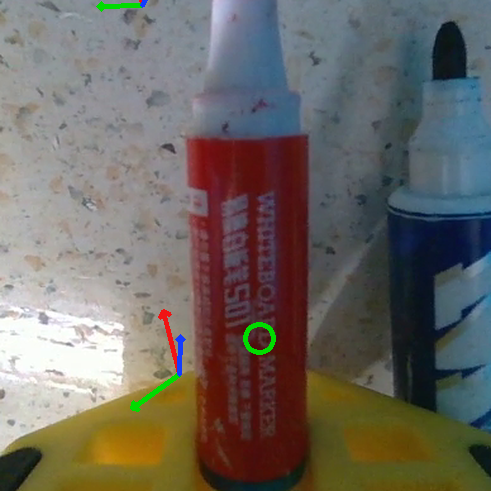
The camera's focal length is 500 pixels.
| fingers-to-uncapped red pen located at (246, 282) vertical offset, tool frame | up: 4.0 cm |
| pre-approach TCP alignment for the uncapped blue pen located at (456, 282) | right: 2.8 cm, then up: 3.3 cm |
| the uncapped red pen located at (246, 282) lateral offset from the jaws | left: 0.1 cm |
